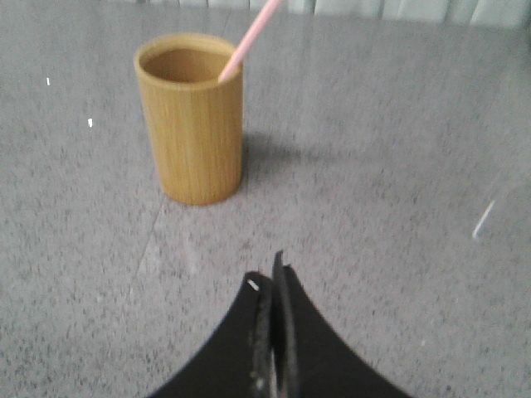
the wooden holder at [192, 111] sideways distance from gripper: 5.5 centimetres to the left
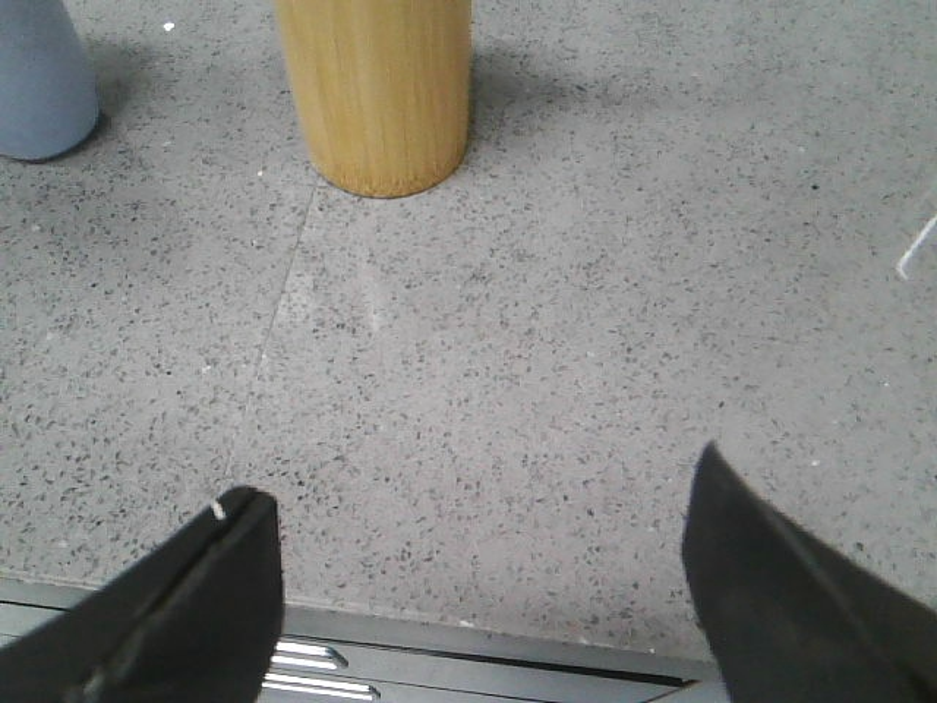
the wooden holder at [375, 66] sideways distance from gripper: 3.8 centimetres to the left
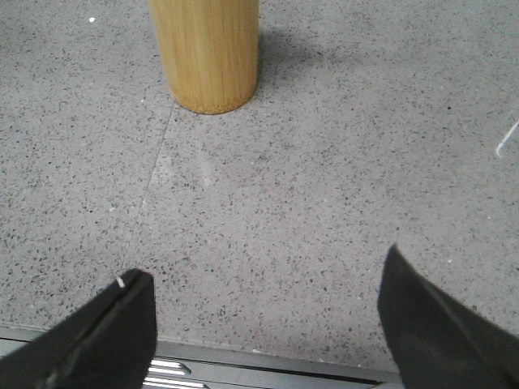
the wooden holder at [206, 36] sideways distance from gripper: 3.9 centimetres to the left
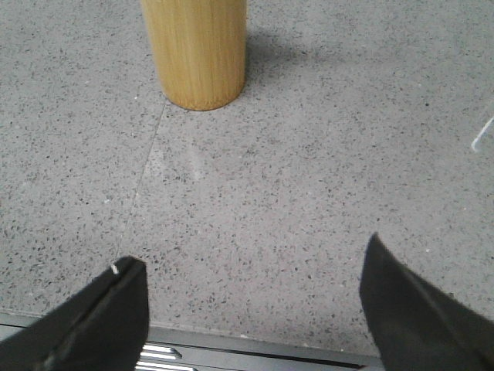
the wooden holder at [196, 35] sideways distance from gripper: 3.9 centimetres to the left
